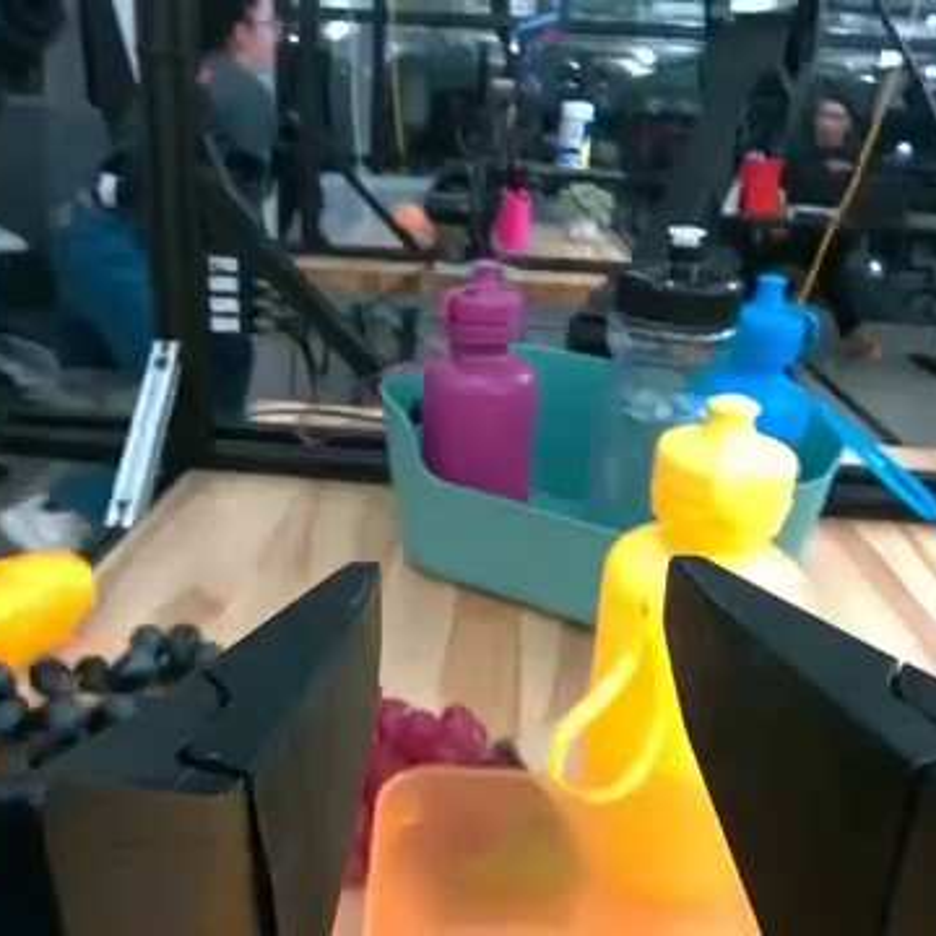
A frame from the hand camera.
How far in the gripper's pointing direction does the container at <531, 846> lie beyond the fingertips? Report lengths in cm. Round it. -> 14
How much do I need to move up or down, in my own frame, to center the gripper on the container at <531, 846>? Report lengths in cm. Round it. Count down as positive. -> 18
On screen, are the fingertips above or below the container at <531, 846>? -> above
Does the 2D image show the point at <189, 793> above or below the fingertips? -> below
